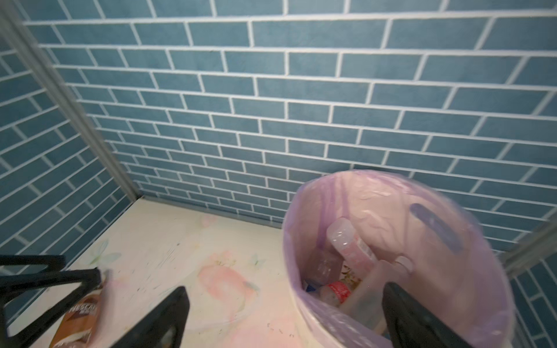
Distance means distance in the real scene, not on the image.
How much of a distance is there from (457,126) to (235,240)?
0.594 m

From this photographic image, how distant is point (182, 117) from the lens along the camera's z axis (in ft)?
1.606

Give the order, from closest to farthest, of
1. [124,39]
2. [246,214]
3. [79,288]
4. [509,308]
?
[79,288]
[509,308]
[124,39]
[246,214]

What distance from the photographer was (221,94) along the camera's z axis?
42.1 cm

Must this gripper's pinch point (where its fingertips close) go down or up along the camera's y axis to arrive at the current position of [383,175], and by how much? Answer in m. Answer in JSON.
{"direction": "up", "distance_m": 0.059}

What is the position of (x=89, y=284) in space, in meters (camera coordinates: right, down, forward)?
(-0.173, 0.087, 0.176)

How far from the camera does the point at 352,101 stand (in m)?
0.366

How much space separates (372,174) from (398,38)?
0.197 metres

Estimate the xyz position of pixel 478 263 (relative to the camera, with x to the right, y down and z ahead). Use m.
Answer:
(0.247, 0.096, 0.244)

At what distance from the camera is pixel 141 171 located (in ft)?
2.277

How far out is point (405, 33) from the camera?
287 millimetres

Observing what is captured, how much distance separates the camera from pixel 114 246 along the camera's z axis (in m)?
0.612

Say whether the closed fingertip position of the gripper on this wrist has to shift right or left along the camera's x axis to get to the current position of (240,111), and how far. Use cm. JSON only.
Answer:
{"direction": "left", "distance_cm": 9.0}

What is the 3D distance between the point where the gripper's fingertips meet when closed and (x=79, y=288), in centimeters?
19.2

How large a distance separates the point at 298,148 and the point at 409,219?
0.259m

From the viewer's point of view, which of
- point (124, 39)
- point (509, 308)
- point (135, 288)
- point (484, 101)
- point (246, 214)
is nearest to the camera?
point (509, 308)

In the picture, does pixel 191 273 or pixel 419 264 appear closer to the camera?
pixel 419 264

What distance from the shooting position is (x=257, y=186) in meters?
0.588

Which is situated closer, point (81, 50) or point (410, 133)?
point (410, 133)

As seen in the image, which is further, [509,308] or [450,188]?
[450,188]

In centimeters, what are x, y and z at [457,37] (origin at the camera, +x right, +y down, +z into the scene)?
(25.1, -19.0, 27.8)

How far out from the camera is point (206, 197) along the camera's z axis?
692 mm

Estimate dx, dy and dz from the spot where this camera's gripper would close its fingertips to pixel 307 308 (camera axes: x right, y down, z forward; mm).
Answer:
(27, 72, 107)

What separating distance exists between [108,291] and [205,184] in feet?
1.172

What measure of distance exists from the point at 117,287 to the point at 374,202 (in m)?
0.675

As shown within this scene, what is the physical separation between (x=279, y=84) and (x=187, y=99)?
0.742 feet

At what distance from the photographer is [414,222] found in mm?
348
